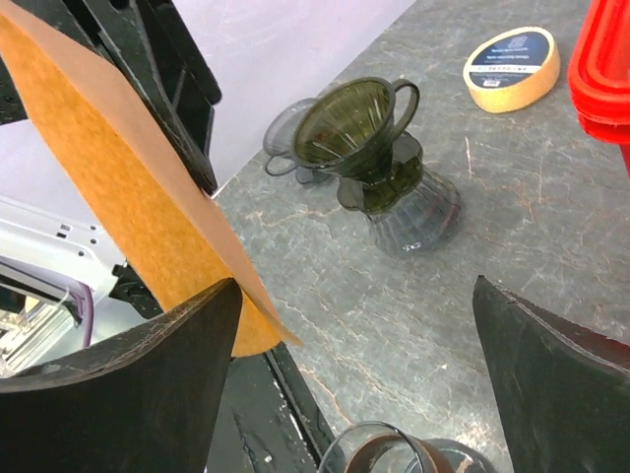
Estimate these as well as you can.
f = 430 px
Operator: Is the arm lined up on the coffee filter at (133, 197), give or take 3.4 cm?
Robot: no
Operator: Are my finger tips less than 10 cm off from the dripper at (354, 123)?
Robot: no
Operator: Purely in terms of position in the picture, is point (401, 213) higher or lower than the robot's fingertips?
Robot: higher
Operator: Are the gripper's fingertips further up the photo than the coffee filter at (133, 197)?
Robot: no
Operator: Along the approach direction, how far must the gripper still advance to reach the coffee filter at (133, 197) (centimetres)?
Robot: 1.6
